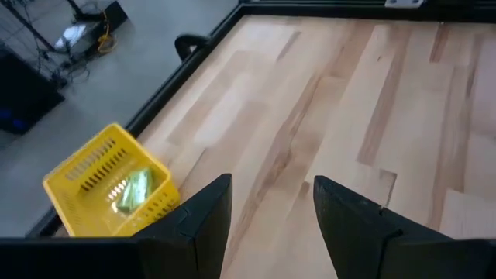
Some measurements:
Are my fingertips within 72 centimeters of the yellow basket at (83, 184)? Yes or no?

yes

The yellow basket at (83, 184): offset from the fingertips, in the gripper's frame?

left 25.0 centimeters, then down 12.4 centimeters, then forward 21.7 centimeters

